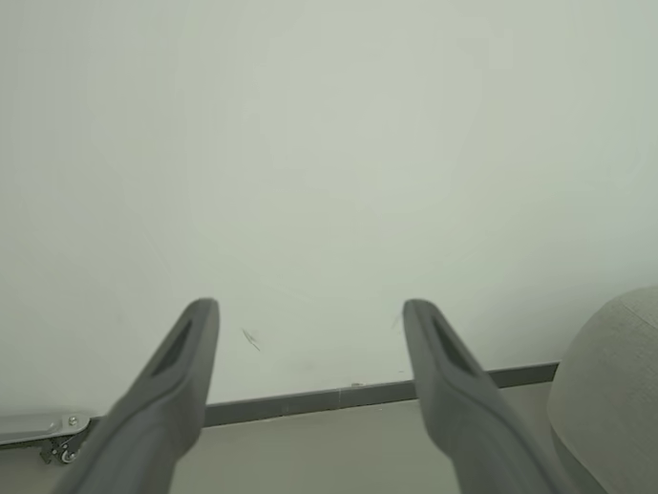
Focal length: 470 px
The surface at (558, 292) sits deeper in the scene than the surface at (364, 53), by 24.9 cm.
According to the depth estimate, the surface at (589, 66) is 73.4 cm from the camera.
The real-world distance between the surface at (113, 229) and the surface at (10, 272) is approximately 16.1 cm.
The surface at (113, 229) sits 67.9 cm from the camera.
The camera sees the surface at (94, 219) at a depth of 66.7 cm.
